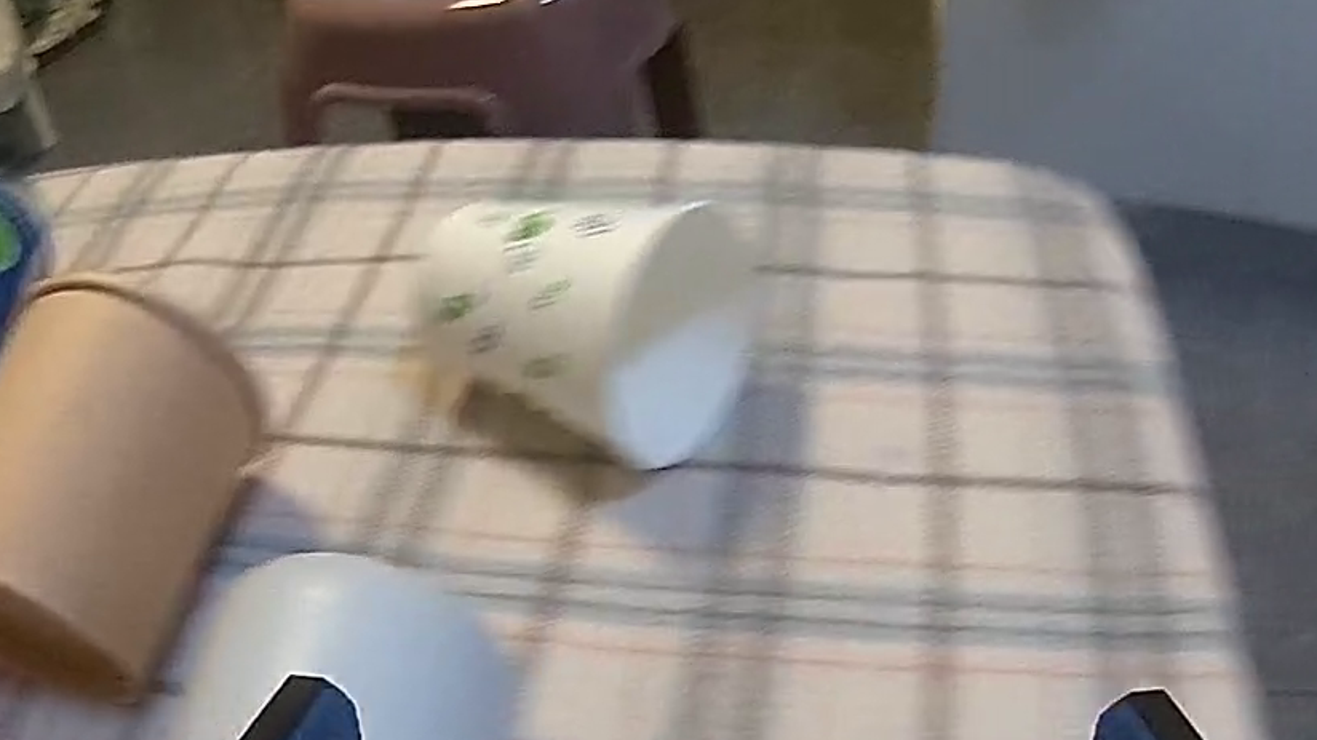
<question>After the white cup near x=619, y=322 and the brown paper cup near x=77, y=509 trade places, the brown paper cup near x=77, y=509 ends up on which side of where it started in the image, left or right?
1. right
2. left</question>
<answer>1</answer>
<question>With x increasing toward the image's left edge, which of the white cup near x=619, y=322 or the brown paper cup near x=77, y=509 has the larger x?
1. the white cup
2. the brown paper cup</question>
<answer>2</answer>
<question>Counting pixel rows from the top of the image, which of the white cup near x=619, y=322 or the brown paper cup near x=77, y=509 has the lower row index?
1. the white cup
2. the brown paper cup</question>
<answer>1</answer>
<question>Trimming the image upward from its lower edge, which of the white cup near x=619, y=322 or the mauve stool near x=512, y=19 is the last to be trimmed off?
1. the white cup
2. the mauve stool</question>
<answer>2</answer>
